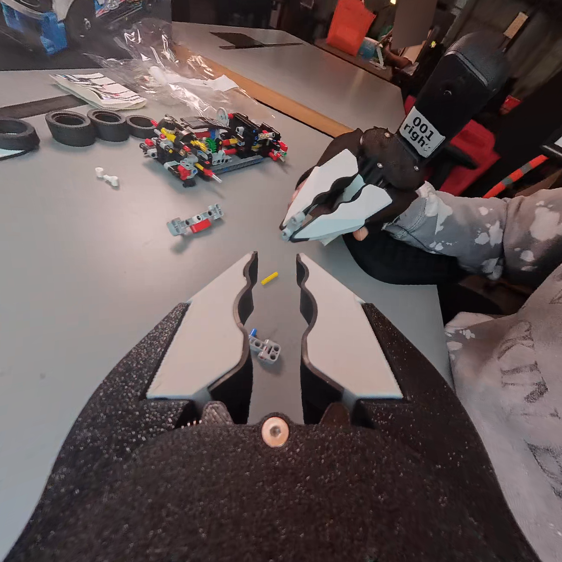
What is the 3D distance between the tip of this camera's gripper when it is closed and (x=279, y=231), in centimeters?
16.4

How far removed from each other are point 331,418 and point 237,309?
51mm

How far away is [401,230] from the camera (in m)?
0.327

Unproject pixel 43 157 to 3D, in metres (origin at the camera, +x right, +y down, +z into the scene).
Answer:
(-0.265, -0.137, 0.263)

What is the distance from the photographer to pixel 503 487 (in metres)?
0.168

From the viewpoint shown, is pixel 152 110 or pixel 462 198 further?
pixel 152 110

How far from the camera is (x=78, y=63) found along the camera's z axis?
1.330 feet

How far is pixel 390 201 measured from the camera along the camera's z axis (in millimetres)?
212

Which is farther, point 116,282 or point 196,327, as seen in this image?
point 116,282

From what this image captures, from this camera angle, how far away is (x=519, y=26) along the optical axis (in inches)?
146.18

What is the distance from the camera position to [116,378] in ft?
0.219

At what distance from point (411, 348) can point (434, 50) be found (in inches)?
174.67

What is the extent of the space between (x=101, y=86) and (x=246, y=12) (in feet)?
13.533

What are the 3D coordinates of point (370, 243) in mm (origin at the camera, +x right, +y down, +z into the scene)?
(121, -51, 319)

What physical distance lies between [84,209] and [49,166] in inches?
3.08

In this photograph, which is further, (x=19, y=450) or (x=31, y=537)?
(x=19, y=450)

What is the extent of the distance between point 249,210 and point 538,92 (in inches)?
51.09

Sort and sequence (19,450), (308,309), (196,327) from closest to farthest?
(196,327)
(308,309)
(19,450)

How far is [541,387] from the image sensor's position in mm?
180

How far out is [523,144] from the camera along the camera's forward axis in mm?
791

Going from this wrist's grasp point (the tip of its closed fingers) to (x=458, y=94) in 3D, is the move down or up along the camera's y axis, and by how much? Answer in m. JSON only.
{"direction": "up", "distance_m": 0.121}

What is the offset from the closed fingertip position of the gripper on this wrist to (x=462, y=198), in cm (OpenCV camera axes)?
(25.4, -10.1, 17.7)

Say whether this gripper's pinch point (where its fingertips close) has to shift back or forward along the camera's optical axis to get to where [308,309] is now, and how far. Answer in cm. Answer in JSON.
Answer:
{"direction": "back", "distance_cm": 4.5}

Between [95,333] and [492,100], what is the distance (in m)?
4.905

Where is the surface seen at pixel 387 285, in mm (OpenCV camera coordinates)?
(138, 6, 306)

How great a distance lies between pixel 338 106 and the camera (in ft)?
2.139

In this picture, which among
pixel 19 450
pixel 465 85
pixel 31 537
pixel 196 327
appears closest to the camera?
pixel 31 537
